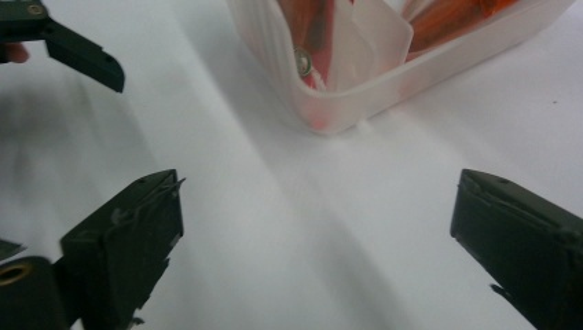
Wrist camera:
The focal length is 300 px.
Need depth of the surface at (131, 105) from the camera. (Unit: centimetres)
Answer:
21.3
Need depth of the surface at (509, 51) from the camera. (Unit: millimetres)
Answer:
219
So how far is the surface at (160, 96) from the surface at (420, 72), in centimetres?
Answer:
17.4
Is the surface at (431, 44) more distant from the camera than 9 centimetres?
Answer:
yep
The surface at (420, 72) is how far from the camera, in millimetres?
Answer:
165
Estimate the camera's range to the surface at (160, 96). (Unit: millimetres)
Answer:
215
